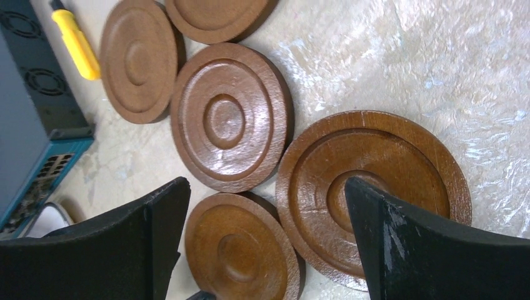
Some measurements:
**Left of the end effector or right of it, where's the small yellow screwdriver? Answer in a sentence.**
Measured against the claw, the small yellow screwdriver lies left.

**Straight-line distance, gripper fingertips to the smaller coaster at pixel column 245, row 265? Answer in a sentence.**
Right now, the smaller coaster at pixel column 245, row 265 is 9.8 centimeters from the gripper tips.

**How far ahead of the fingertips, along the gripper's axis, is the small yellow screwdriver? Answer in a sentence.**
Only counting the approach direction, the small yellow screwdriver is forward of the fingertip plane by 17.8 centimeters.

